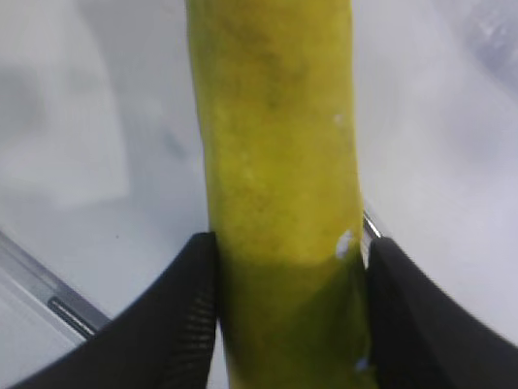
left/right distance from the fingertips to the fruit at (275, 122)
left by 0.4 cm

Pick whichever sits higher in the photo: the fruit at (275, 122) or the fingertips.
the fruit at (275, 122)

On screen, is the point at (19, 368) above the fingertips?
no

